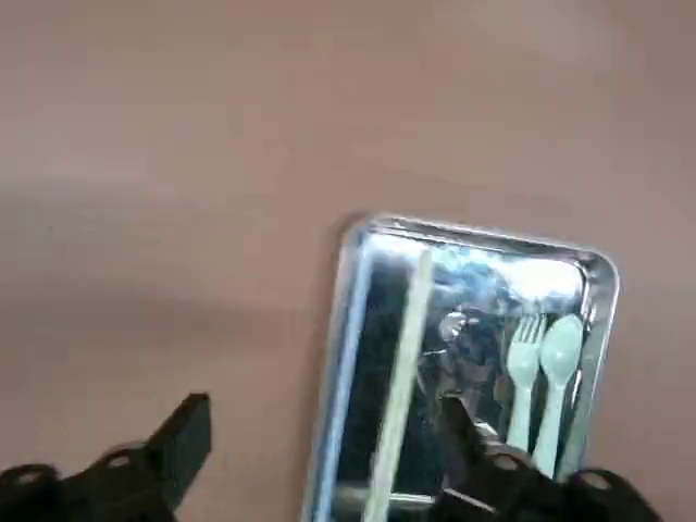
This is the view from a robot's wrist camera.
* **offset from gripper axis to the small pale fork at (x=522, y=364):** right 140 mm, down 48 mm
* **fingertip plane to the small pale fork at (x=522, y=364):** 171 mm
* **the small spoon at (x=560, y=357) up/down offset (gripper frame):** down 40 mm
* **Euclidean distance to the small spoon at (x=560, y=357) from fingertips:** 241 mm
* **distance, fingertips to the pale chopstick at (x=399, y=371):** 172 mm
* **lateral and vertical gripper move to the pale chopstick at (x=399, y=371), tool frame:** right 43 mm, down 49 mm
